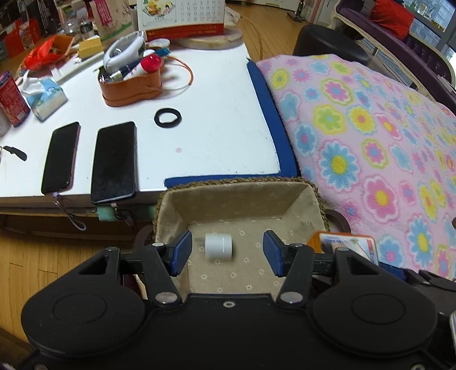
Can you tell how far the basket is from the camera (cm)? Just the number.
29.2
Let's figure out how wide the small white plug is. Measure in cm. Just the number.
4.3
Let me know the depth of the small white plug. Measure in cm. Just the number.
31.6
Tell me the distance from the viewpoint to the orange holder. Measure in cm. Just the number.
35.7
